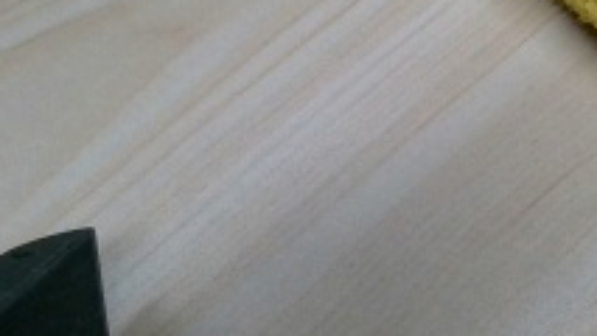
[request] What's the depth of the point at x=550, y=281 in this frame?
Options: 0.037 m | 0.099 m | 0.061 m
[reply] 0.099 m
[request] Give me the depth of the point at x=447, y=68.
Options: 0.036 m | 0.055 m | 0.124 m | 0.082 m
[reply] 0.124 m
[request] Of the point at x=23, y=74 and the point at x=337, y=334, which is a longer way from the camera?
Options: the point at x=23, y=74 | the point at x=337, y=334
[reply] the point at x=23, y=74
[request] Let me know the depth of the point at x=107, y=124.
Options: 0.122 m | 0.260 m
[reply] 0.122 m
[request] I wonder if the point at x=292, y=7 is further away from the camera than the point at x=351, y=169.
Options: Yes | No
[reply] Yes
